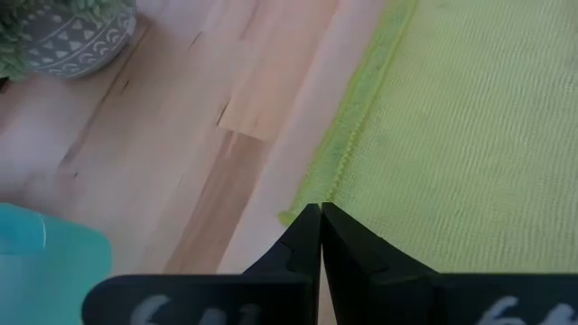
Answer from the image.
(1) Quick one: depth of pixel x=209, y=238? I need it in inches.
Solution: 6 in
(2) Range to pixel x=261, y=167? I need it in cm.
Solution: 16 cm
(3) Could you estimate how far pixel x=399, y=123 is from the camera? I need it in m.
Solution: 0.15 m
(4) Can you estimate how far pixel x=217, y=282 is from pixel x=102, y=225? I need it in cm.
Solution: 17 cm
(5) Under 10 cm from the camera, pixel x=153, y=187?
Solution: no
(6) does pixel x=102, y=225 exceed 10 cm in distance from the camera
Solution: yes
